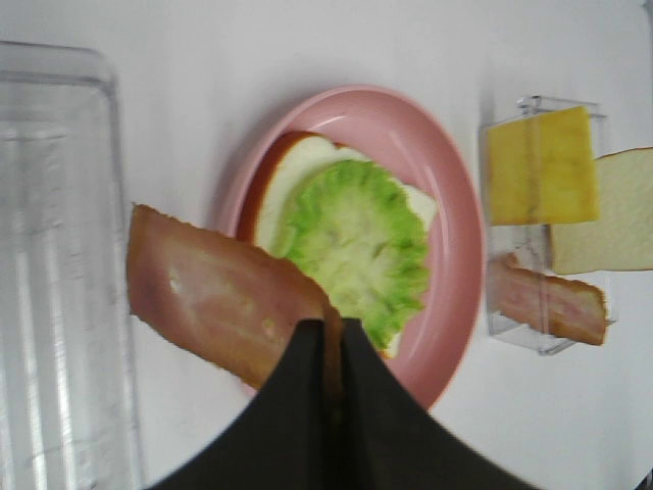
(1) Using depth, how far is pixel 80,278 from pixel 161,471? Reply in plain English.
Solution: Estimated: 10.2 centimeters.
(2) Estimate how far from the lens pixel 571,401 is. Reply in plain English.
Solution: 51.3 centimeters.
(3) Based on this photo, what's the distance between pixel 571,401 and pixel 620,349? Reply in plain English.
Solution: About 12.8 centimeters apart.
(4) camera to pixel 161,471 distance pls
Reply in plain English.
Solution: About 24.4 centimeters.
(5) Checking: how far is pixel 250,394 from pixel 633,381? Reply in plain English.
Solution: ~54.1 centimeters
